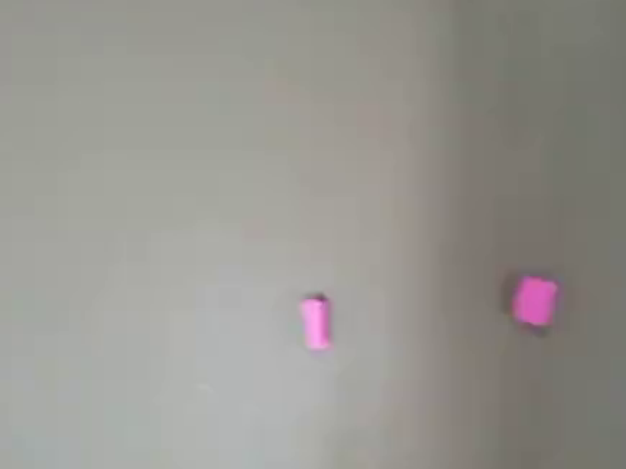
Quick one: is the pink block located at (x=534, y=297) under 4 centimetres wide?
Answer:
yes
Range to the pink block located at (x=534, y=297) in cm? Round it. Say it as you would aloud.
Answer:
forty-one centimetres
